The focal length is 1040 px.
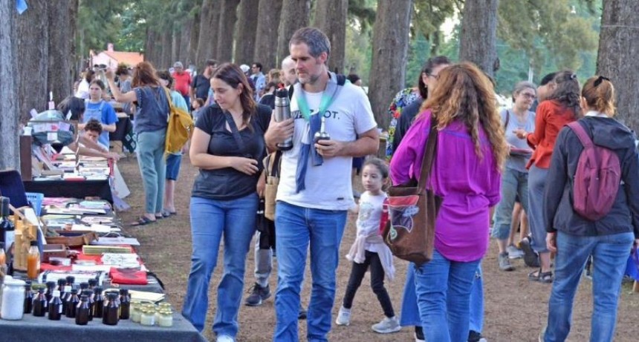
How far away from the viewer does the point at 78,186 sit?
10.9 meters

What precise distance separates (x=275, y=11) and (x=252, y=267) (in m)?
19.4

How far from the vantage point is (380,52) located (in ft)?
71.8

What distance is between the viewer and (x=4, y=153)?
7.95 m

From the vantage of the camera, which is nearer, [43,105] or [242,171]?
[242,171]

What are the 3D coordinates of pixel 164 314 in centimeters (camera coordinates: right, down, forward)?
(-77, 71, 512)

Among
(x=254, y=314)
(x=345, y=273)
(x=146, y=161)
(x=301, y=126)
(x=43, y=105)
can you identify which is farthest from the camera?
(x=43, y=105)

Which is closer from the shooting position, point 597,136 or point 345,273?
point 597,136

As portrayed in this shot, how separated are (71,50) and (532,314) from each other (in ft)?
61.9

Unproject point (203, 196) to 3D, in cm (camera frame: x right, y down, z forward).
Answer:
(-77, 17, 690)

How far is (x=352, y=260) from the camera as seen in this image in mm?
7746

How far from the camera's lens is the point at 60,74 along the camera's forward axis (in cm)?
2045

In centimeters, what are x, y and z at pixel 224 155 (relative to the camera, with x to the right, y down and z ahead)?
(-64, -10, 695)

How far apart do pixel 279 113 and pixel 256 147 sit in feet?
2.67

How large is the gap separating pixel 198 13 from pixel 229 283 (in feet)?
131

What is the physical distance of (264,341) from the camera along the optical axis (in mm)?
7570

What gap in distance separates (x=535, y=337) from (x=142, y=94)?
641 cm

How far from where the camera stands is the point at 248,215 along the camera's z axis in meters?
6.91

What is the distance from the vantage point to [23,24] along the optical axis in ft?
51.0

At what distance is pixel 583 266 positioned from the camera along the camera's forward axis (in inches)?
266

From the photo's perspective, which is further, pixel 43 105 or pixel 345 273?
pixel 43 105

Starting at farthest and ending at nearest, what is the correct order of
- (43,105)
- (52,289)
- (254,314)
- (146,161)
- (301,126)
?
(43,105), (146,161), (254,314), (301,126), (52,289)

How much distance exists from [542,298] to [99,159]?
640 cm
